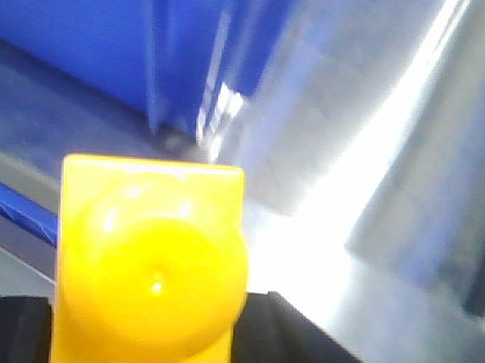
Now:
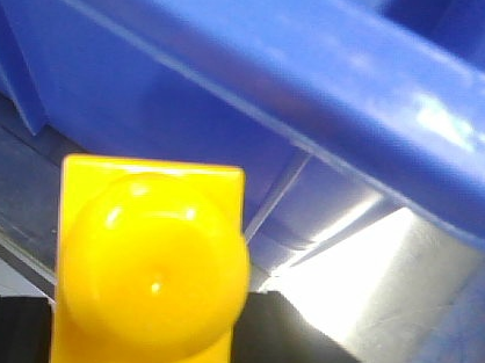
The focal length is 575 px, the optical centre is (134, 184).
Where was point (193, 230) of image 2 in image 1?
moved
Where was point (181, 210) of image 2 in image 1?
moved
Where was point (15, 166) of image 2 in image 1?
out of view
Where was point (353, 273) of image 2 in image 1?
[274, 131]
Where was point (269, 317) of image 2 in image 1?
on the gripper
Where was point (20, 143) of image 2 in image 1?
out of view
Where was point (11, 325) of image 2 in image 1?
on the gripper
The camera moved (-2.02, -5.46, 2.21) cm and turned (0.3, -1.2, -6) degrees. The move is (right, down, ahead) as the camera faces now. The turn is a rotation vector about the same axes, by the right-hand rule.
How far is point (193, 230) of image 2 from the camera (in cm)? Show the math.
In image 1: it moved, so can't triangulate
Depth ≈ 7.3 cm
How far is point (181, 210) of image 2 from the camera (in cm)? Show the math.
In image 1: it moved, so can't triangulate
Depth ≈ 7.4 cm
